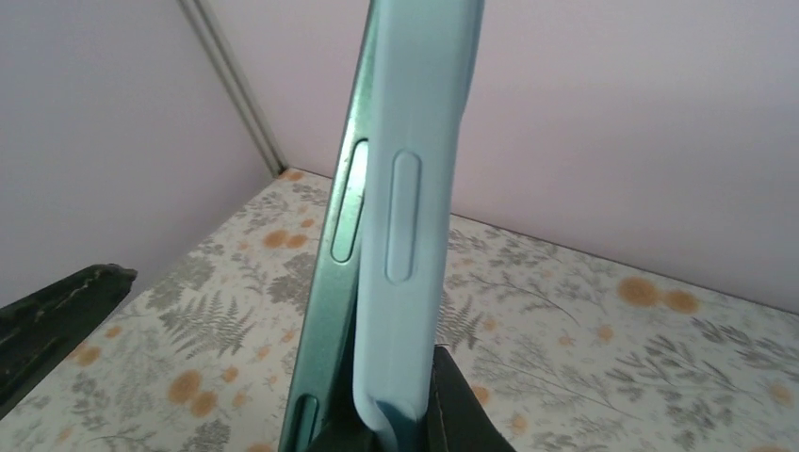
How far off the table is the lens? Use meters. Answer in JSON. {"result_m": 0.400}
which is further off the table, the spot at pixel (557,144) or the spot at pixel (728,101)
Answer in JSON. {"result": "spot at pixel (728,101)"}
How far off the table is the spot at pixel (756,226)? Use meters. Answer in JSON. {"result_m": 0.090}
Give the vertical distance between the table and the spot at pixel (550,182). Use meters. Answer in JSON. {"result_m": 0.088}
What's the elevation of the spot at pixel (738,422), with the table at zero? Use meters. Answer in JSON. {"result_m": 0.000}
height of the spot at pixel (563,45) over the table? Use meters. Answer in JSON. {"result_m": 0.245}
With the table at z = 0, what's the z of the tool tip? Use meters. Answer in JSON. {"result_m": 0.311}
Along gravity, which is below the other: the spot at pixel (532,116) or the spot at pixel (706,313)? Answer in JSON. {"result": "spot at pixel (706,313)"}
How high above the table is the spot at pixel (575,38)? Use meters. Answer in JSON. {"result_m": 0.251}
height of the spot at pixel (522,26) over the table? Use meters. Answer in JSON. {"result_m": 0.260}
